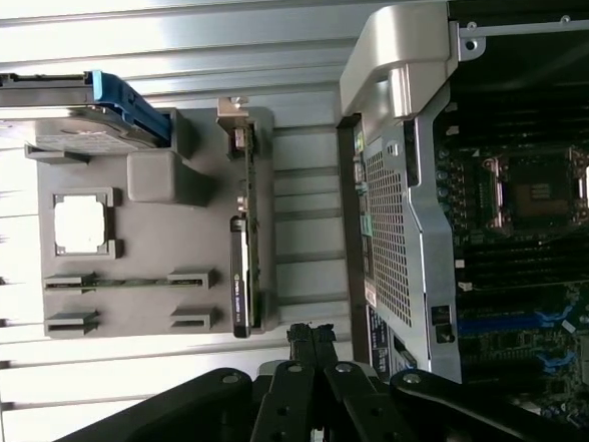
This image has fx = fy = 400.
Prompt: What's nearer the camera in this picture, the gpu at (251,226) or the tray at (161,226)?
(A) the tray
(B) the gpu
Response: B

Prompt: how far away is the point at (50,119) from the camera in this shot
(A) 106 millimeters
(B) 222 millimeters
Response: B

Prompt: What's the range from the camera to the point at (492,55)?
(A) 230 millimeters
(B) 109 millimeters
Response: A

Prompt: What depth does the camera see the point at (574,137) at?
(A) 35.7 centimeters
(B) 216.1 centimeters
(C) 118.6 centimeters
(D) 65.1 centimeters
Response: A

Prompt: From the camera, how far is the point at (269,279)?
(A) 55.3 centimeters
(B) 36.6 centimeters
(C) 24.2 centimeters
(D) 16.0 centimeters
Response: B

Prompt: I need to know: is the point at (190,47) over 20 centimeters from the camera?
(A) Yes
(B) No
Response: A

